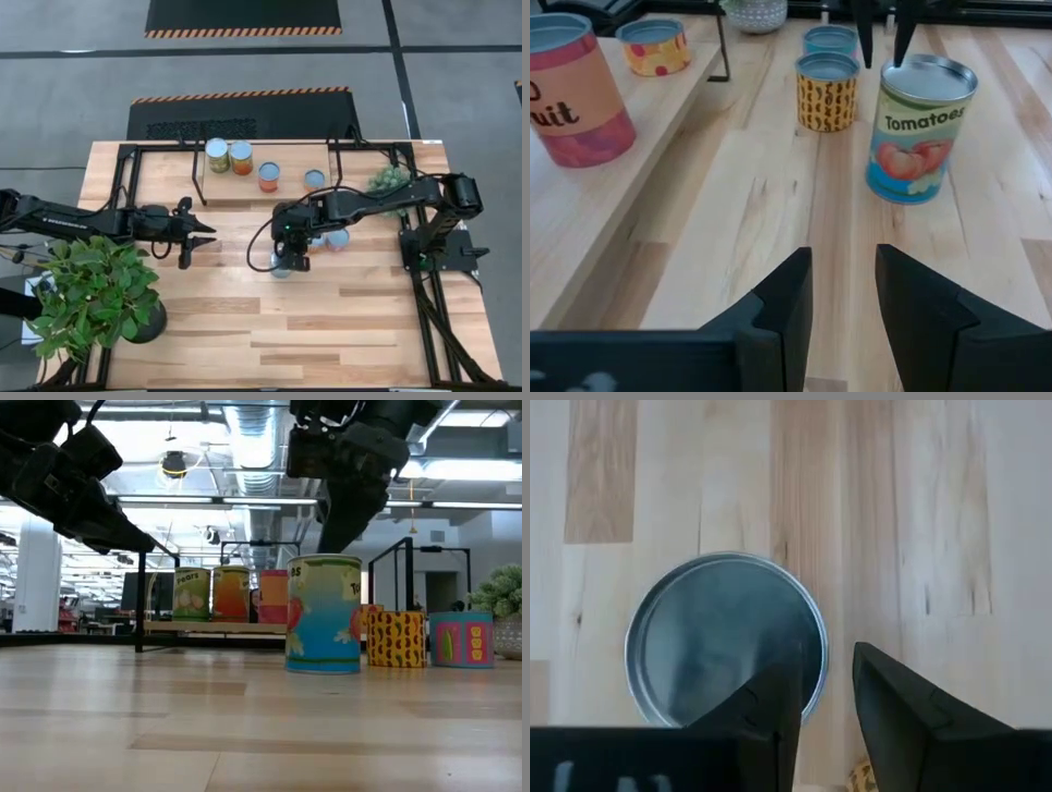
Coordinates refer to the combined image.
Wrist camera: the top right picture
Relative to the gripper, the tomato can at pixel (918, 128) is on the right.
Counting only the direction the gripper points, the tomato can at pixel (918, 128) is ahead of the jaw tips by 15.0 cm.
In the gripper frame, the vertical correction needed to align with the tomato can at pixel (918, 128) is 1.8 cm up.
